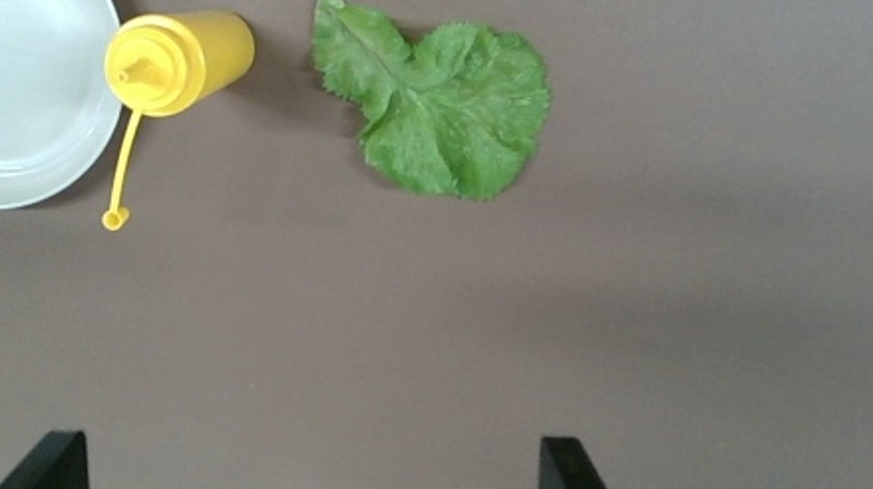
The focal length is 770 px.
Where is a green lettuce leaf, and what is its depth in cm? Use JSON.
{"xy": [456, 102], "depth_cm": 48.4}
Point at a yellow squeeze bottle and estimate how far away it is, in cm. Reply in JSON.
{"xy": [164, 60], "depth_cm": 34.5}
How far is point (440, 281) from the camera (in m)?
0.523
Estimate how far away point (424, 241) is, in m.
0.516
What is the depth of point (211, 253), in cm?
52.6
